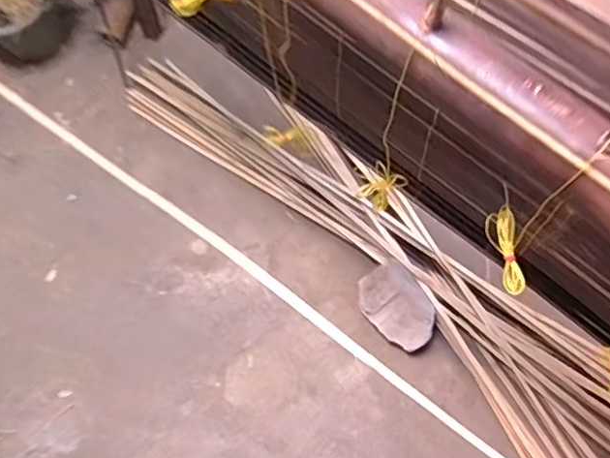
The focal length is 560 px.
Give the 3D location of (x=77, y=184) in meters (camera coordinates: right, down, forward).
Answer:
(-0.595, -0.109, 1.498)

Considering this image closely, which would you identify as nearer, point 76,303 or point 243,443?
point 243,443

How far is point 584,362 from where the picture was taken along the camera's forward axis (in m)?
1.22

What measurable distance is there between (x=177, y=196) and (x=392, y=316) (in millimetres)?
625

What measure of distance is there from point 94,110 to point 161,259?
1.561 feet

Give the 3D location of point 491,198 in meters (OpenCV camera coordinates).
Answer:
(0.241, -0.036, 0.743)

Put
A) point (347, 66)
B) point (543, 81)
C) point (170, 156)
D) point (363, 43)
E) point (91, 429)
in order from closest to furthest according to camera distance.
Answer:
point (543, 81), point (363, 43), point (347, 66), point (91, 429), point (170, 156)

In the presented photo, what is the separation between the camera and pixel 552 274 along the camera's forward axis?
0.76 m

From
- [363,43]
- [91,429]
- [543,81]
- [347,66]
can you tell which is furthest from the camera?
[91,429]

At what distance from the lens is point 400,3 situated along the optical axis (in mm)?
532

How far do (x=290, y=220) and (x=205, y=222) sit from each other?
217mm

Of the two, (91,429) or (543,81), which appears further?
(91,429)

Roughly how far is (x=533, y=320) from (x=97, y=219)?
109.8 cm

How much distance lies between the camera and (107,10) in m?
1.69

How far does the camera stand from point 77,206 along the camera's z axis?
1482 millimetres

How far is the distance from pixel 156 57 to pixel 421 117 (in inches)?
41.27

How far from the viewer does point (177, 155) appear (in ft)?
4.88

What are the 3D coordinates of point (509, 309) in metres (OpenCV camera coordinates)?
(0.466, 0.188, 1.272)

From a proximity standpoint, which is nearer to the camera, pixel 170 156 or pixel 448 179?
pixel 448 179

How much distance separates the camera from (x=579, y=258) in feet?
2.28

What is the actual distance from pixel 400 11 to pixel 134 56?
3.946 ft

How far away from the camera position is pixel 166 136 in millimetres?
1516

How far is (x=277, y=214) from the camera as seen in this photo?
4.683ft
